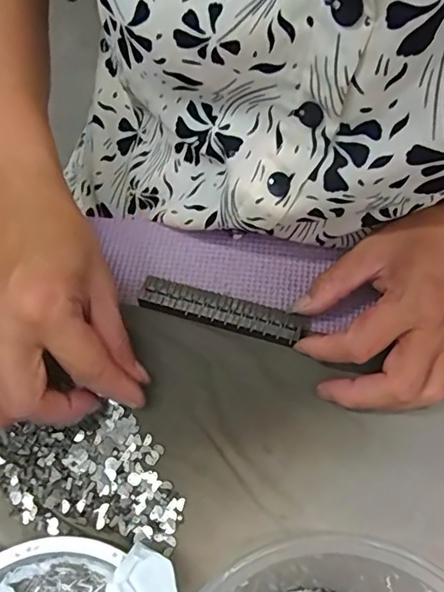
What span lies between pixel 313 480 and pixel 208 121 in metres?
0.20

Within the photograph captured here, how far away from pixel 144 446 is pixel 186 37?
0.666 feet

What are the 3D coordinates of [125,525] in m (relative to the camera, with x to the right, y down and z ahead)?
(-0.050, 0.118, 0.265)

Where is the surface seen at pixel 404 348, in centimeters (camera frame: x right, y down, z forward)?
(9.5, 2.7, 27.3)

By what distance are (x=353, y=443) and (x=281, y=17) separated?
0.21m

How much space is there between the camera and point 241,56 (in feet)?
0.78

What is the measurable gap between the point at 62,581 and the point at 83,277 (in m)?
0.15

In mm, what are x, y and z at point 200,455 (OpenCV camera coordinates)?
(-11, 87, 283)

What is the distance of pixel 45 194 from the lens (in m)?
0.27

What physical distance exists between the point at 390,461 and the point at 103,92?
0.33 metres

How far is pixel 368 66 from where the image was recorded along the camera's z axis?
0.22m

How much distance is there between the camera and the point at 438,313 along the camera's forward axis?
27.2 cm

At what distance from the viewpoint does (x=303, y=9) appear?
0.22 m

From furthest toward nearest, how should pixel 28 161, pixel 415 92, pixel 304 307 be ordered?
pixel 304 307 → pixel 28 161 → pixel 415 92

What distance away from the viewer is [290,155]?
27.2 cm

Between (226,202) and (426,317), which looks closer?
(426,317)

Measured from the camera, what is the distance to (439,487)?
27.5cm

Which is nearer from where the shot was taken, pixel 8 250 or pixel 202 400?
pixel 8 250

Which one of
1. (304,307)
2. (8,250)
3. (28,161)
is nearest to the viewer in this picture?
(8,250)

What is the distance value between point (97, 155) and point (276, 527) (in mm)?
299

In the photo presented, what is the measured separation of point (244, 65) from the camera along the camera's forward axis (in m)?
0.24

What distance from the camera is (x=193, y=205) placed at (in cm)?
32.7
